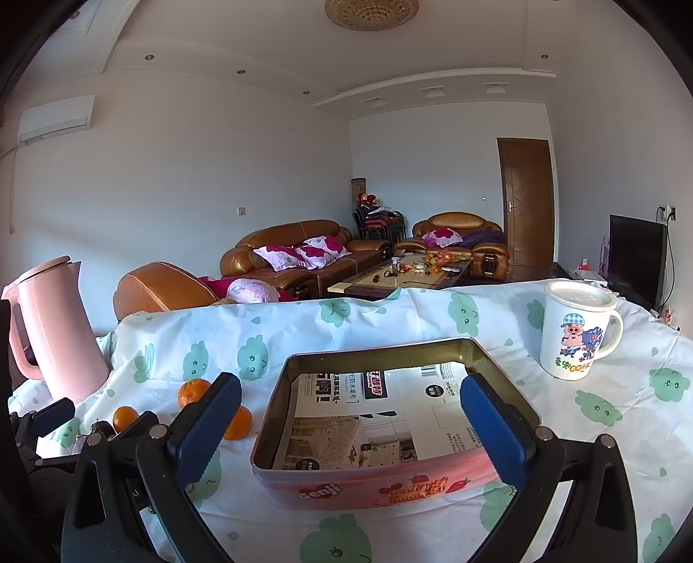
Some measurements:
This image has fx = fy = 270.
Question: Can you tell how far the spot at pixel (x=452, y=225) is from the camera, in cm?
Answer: 366.5 centimetres

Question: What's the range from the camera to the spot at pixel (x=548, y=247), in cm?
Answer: 338.1 centimetres

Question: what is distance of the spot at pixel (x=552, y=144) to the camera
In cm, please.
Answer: 277.3 centimetres

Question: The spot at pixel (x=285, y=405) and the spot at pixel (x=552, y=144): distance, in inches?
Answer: 192.4 inches

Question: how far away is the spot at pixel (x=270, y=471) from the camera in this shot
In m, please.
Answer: 0.130 metres

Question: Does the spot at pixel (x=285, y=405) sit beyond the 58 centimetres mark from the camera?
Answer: no

